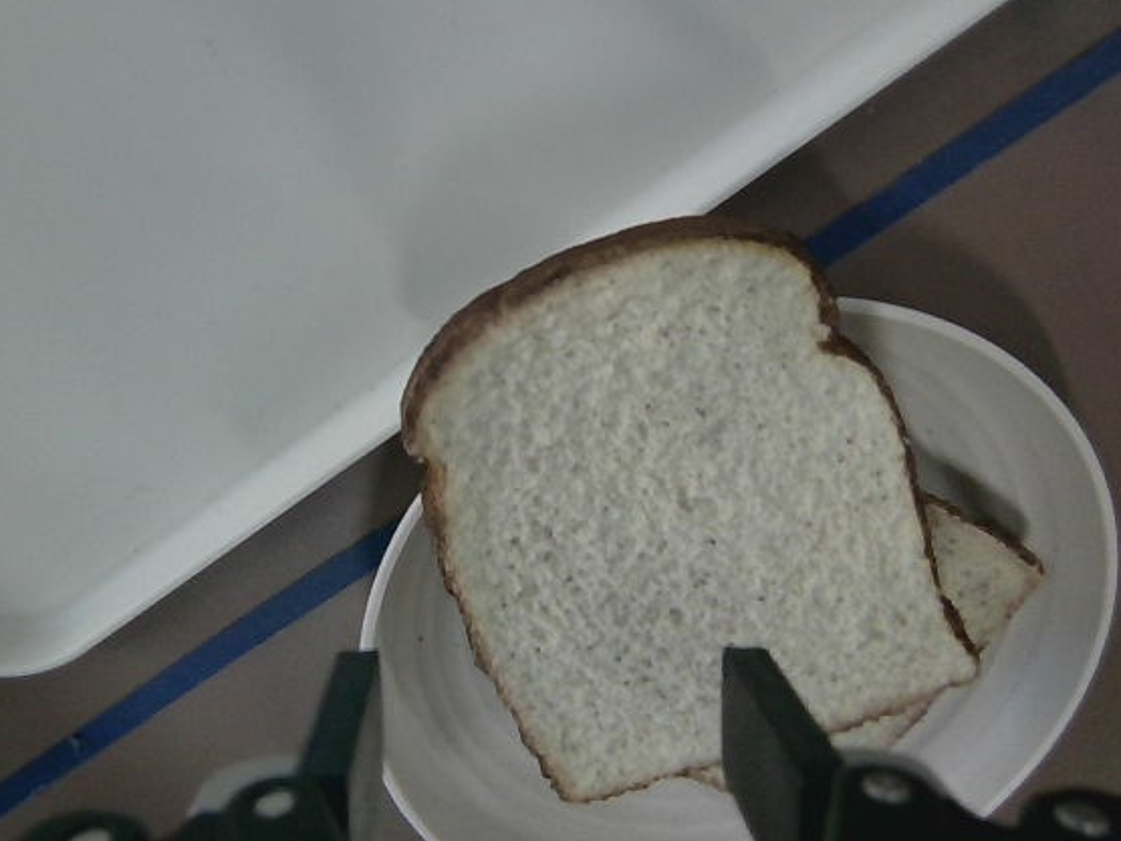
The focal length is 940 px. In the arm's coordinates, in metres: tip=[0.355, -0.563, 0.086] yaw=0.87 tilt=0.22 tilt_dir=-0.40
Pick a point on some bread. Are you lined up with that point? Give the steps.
Bread: at (662, 450)
Going straight down, the gripper lands at: (520, 562)
Offset right in the image ~ 0.029 m
Offset up in the image ~ 0.026 m
Image right, in the arm's axes = (cos(yaw), sin(yaw)) = (cos(0.87), sin(0.87)) = (0.645, 0.764)
Image up, in the arm's axes = (-sin(yaw), cos(yaw)) = (-0.764, 0.645)
Move = offset right * image right + offset up * image up = 0.029 * (0.645, 0.764) + 0.026 * (-0.764, 0.645) = (-0.001, 0.039) m
New position = tip + move = (0.355, -0.563) + (-0.001, 0.039) = (0.354, -0.524) m
Distance to move = sqrt((-0.001)**2 + 0.039**2) = 0.039 m
Lined up (within 0.02 m)? 0.039 >= 0.02, so no
